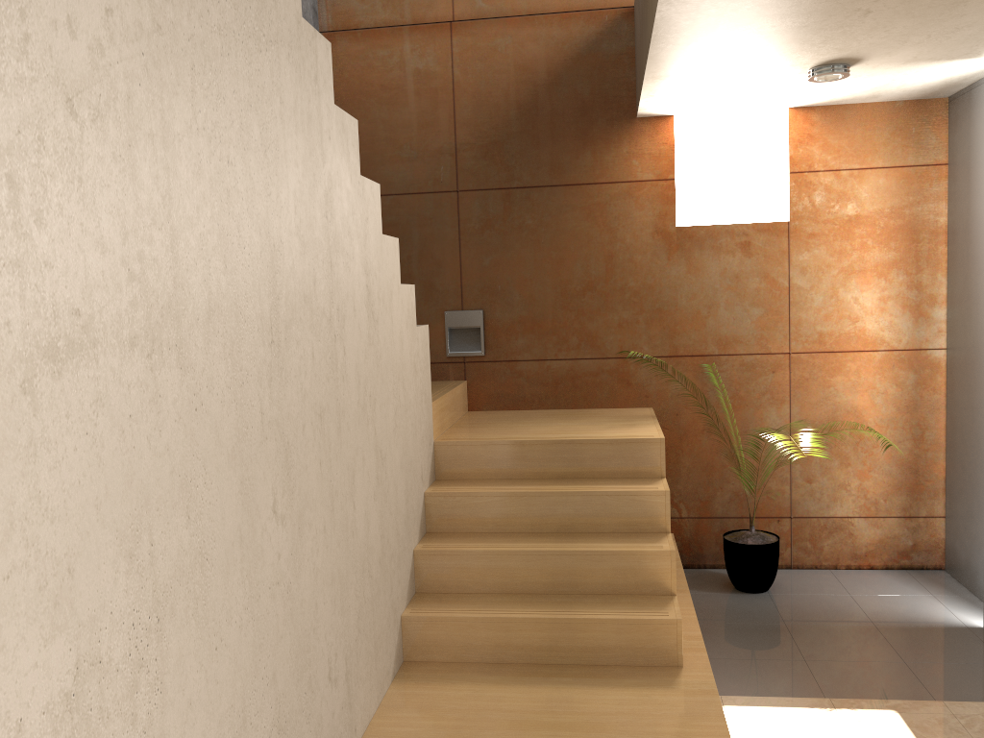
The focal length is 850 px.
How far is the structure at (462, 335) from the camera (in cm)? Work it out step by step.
Endpoints: (464, 310), (464, 356)
Real size ≈ 26.8 cm
Size in the image = 356 - 310 = 46 px
Depth = focal length * real size / size in the image = 850 * 26.8 / 46 = 495.2 cm
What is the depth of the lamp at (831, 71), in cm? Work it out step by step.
Endpoints: (808, 75), (850, 70)
Real size ≈ 18.8 cm
Size in the image = sqrt((850 - 808)^2 + (75 - 70)^2) = 42 px
Depth = focal length * real size / size in the image = 850 * 18.8 / 42 = 380.5 cm
